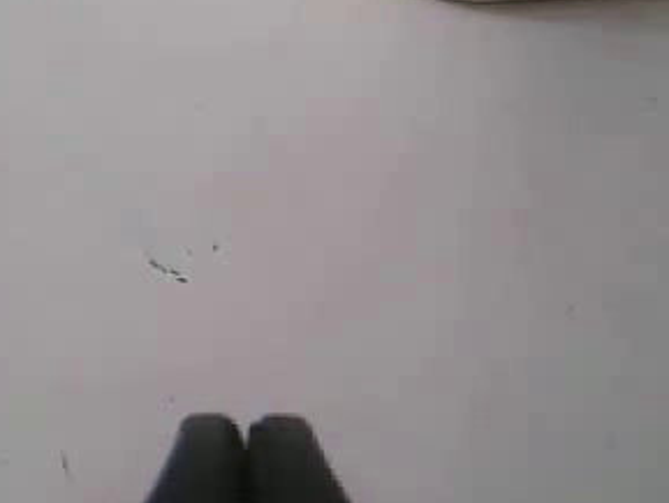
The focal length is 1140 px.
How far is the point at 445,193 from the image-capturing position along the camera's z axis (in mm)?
342

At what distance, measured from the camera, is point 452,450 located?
0.27 meters

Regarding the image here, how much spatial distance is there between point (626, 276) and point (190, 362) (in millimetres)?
122

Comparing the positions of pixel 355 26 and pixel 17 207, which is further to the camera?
pixel 355 26

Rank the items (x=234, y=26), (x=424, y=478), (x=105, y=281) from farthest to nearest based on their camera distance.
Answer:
(x=234, y=26), (x=105, y=281), (x=424, y=478)

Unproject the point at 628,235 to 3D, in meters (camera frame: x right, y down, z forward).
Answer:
(0.083, -0.005, 0.333)

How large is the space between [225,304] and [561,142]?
0.409ft

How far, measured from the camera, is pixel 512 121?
36.8cm

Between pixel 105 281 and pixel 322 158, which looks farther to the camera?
pixel 322 158

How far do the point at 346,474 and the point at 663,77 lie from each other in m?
0.20

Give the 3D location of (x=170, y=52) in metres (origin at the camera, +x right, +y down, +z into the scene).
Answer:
(-0.057, -0.069, 0.387)

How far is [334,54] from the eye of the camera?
1.281ft

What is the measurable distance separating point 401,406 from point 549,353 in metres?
0.04

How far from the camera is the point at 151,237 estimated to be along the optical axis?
32.1 centimetres

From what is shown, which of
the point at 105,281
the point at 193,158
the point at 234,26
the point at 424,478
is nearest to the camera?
the point at 424,478

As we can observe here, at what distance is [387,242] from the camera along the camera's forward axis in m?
0.33

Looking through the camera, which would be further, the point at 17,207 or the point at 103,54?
the point at 103,54

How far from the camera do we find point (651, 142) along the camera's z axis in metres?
0.36

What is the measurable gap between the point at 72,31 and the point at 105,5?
0.02 meters

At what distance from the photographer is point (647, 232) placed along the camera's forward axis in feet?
1.10

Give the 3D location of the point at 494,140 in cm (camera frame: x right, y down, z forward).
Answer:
(5.0, -3.5, 36.1)

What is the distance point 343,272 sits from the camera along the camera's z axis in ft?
1.03

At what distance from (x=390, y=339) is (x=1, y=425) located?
10.0 cm
